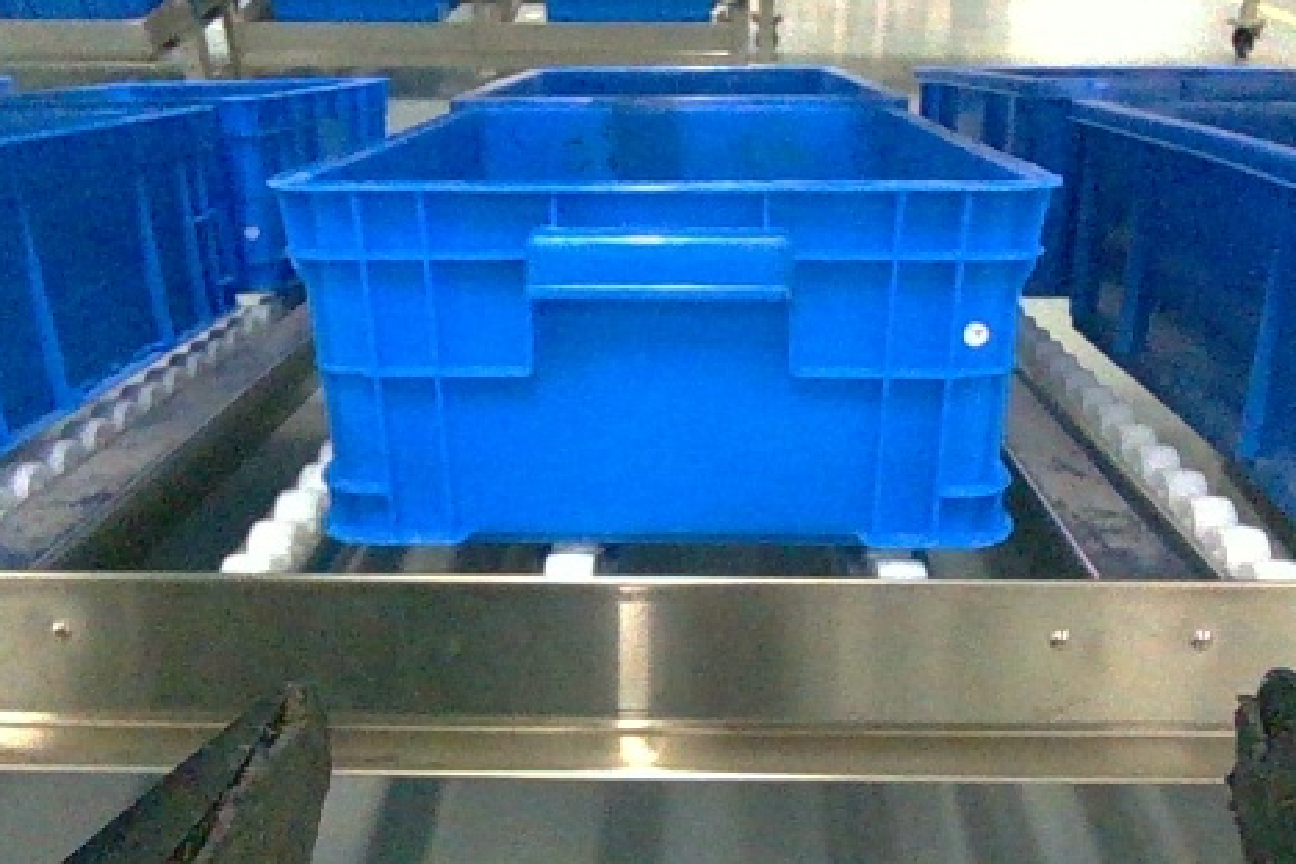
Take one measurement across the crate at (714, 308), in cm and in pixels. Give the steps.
Real size ≈ 29.4 cm
Opposite edges: (313, 304), (1016, 311)
Apparent size = sqrt((1016 - 313)^2 + (311 - 304)^2) = 703 px
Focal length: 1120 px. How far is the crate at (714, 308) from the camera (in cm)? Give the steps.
Depth = focal length * real size / apparent size = 1120 * 29.4 / 703 = 46.8 cm
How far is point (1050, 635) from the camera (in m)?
0.426
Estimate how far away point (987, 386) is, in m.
0.479
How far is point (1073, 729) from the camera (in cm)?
44.2
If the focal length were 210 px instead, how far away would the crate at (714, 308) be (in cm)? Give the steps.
Depth = focal length * real size / apparent size = 210 * 29.4 / 703 = 8.8 cm
